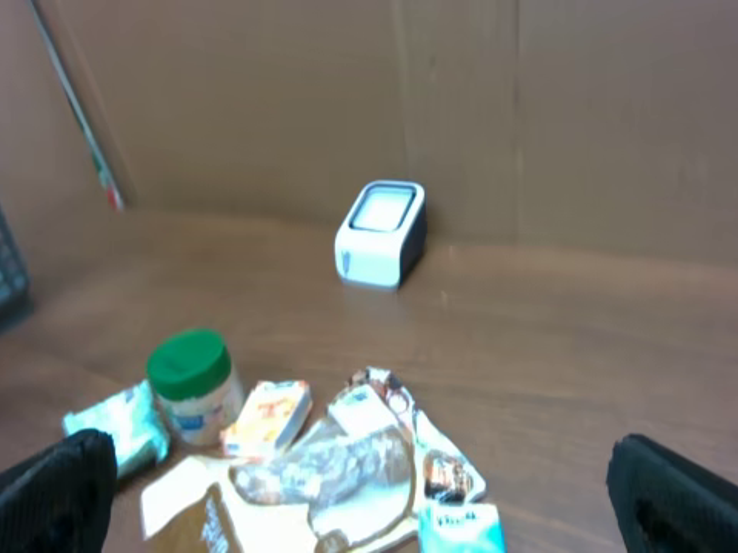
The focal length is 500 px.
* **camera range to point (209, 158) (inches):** 33.4
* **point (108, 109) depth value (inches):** 35.4
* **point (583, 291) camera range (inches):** 21.7
